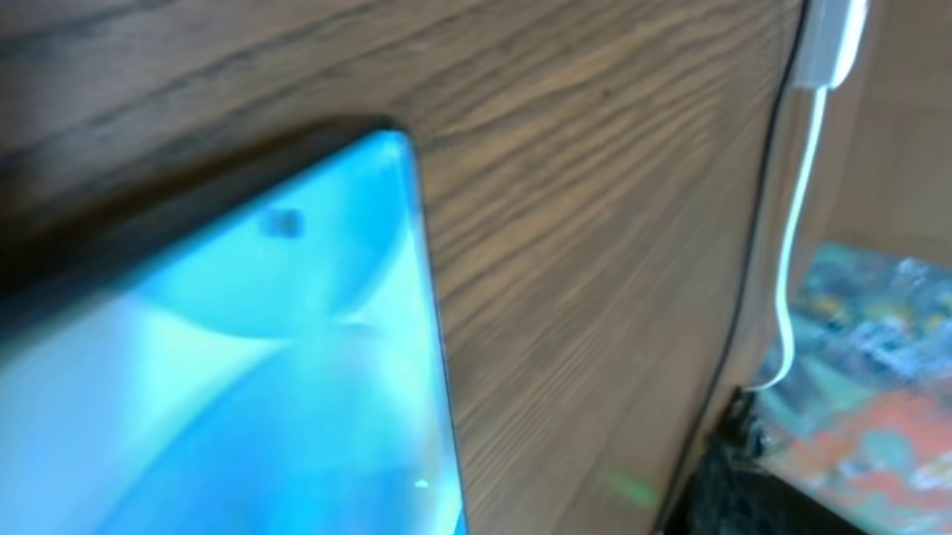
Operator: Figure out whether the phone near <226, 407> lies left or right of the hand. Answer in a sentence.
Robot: In this image, the phone near <226, 407> sits on the gripper's left.
